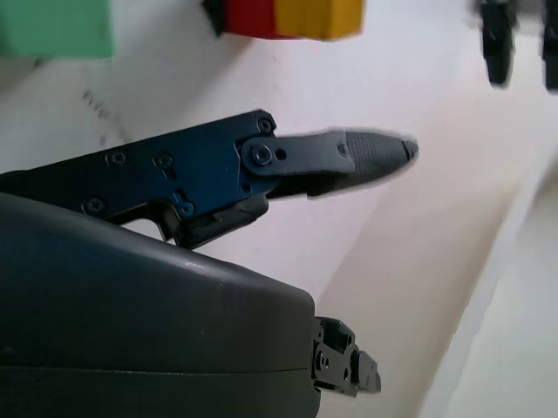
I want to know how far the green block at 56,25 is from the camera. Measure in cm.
14.4 cm
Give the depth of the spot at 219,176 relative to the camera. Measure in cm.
8.6 cm
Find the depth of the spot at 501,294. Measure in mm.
771 mm
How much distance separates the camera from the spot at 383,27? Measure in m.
0.469 m
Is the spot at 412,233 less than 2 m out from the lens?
yes
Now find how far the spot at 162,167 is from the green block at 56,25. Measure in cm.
11.5 cm
